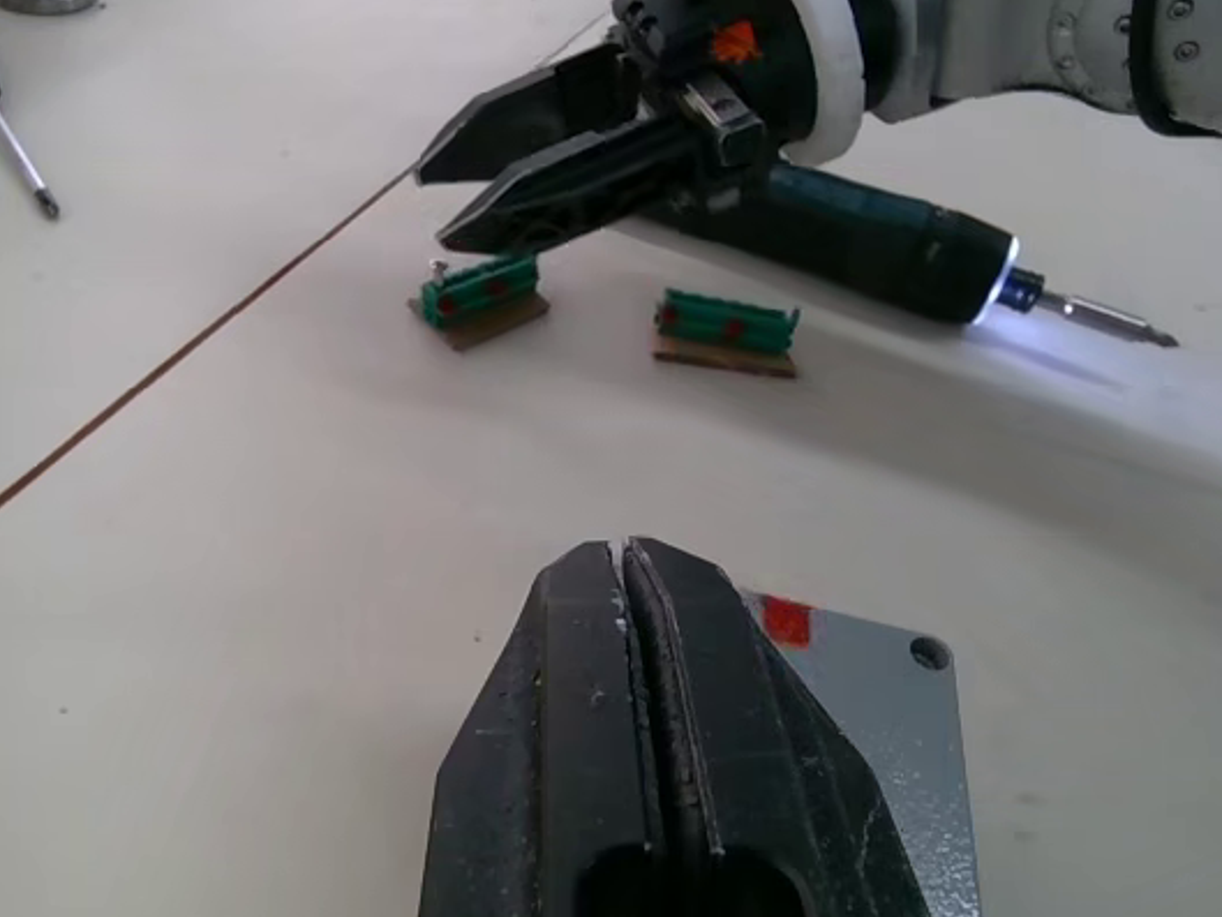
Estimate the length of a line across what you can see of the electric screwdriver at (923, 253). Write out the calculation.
Actual size ~ 3.9 cm
Opposite edges: (903, 309), (939, 209)
Size in the image = sqrt((939 - 903)**2 + (309 - 209)**2) = 106 px
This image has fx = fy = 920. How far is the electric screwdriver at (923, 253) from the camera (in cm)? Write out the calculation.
Distance = focal length * actual size / size in the image = 920 * 3.9 / 106 = 33.8 cm
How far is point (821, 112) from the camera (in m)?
0.260
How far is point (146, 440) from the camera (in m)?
0.259
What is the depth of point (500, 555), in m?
0.246
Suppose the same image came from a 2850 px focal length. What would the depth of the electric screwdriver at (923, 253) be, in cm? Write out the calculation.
Distance = focal length * actual size / size in the image = 2850 * 3.9 / 106 = 104.9 cm
